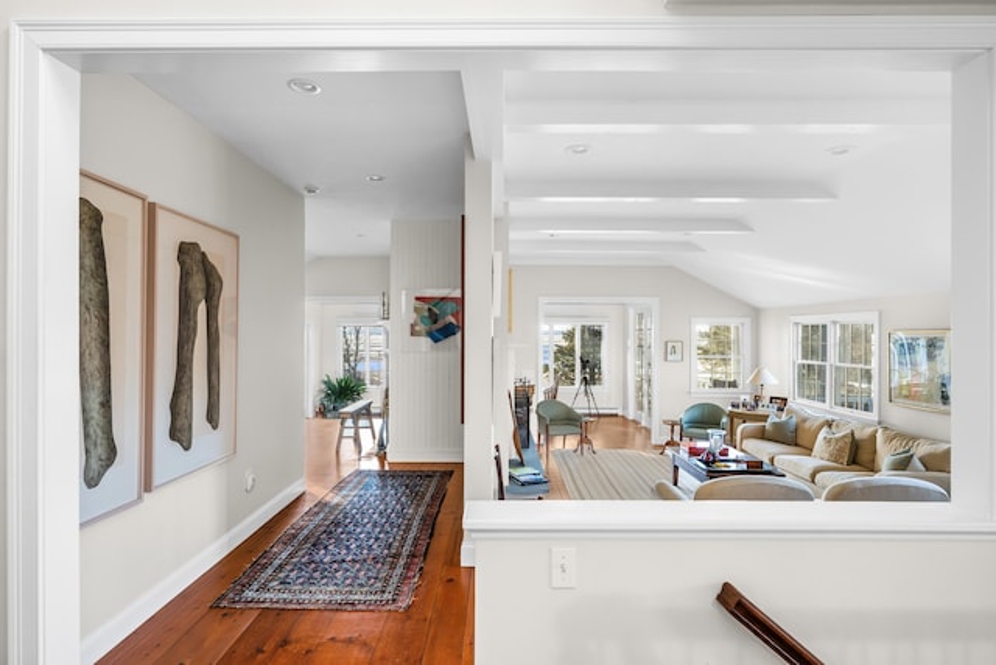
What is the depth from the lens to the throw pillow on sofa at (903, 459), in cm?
435.9
